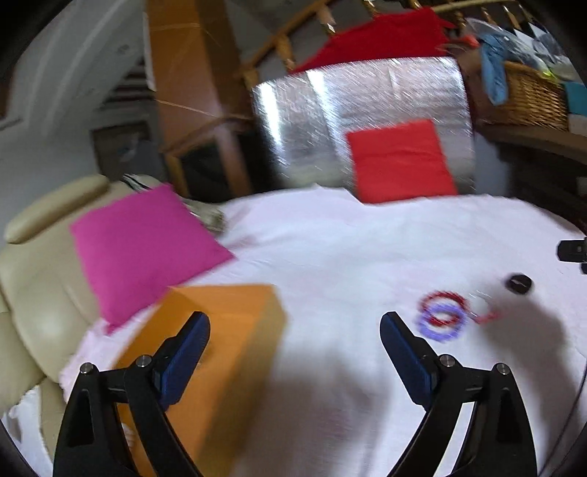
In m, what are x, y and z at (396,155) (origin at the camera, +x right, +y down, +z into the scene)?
(0.400, -0.374, 0.754)

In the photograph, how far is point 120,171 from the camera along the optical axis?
3.230m

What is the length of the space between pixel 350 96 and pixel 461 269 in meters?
0.869

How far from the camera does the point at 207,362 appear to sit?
0.256m

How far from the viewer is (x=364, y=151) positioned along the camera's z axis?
82.0 cm

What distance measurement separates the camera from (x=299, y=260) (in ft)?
1.525

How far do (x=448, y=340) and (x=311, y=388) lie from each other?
160 mm

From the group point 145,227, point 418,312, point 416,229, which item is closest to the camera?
point 418,312

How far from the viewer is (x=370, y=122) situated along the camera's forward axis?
2.709 feet

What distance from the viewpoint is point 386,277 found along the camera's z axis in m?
0.327

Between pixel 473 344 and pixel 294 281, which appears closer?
pixel 473 344

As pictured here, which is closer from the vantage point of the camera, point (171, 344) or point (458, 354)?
point (171, 344)

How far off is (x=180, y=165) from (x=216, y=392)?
1058 mm

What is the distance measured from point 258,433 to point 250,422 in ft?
0.048

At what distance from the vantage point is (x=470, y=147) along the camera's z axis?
0.697 metres

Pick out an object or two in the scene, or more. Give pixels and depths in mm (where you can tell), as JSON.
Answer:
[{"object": "red cushion", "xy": [399, 161], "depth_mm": 741}, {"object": "black ring", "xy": [518, 283]}, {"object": "pink cushion", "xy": [143, 250], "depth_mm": 448}, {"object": "red beaded bracelet", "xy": [444, 295]}, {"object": "cream armchair", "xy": [33, 293]}, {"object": "silver foil panel", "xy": [330, 109], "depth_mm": 850}]

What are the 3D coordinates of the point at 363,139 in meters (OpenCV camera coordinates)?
(0.292, -0.468, 0.829)

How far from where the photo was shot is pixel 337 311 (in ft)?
0.978
